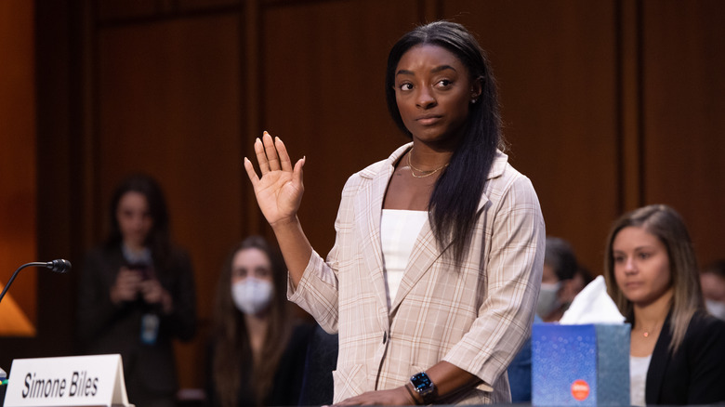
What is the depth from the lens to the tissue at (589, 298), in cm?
418.4
